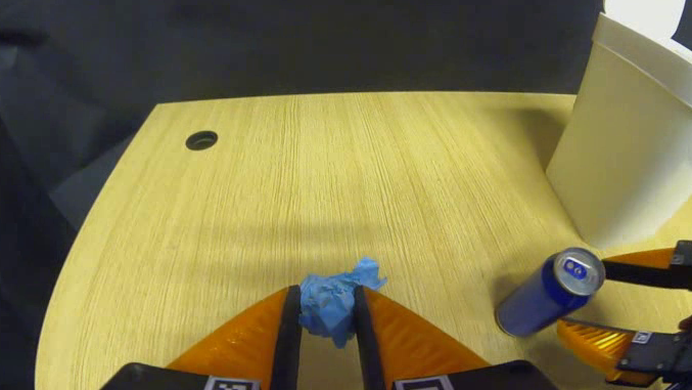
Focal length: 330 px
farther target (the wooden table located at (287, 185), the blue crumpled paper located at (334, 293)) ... The wooden table
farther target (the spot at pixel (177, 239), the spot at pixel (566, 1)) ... The spot at pixel (566, 1)
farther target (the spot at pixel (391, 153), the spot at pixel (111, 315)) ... The spot at pixel (391, 153)
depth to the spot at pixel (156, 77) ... 449 mm
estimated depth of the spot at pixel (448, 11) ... 417 mm
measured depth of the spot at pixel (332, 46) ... 457 mm
